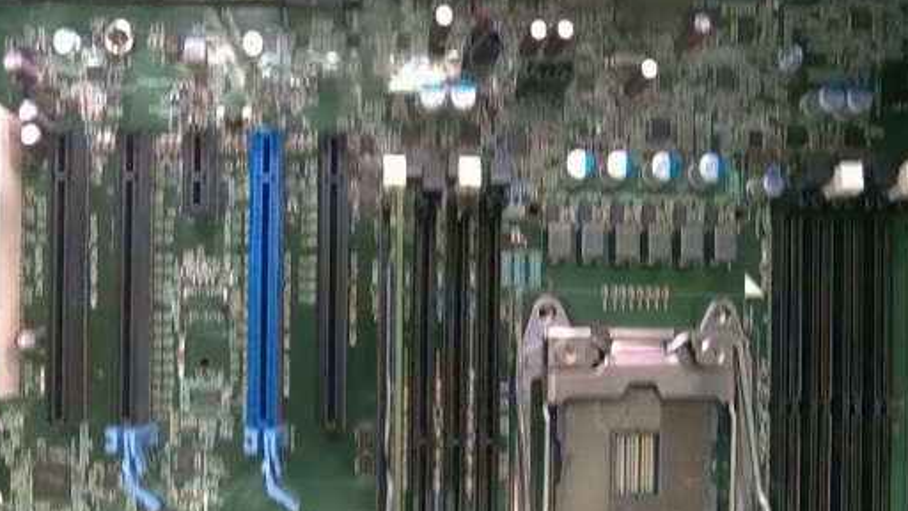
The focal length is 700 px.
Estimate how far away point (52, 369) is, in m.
0.213
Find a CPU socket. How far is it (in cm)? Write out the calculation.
Position in the image: (632, 455)
Edge pixels: (515, 462), (756, 460)
Apparent size = sqrt((756 - 515)^2 + (462 - 460)^2) = 241 px
Physical size: about 7.8 cm
Depth = focal length * physical size / apparent size = 700 * 7.8 / 241 = 22.7 cm
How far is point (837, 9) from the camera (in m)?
0.225
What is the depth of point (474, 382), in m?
0.220
